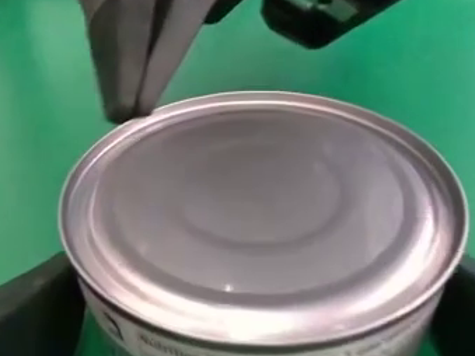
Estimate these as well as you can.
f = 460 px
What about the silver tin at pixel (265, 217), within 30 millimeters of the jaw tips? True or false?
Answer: True.
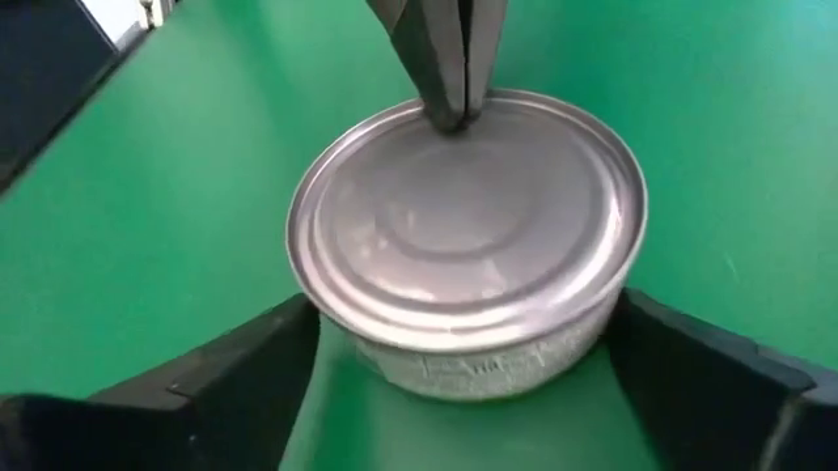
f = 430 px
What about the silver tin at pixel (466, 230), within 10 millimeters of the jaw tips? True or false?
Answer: False.
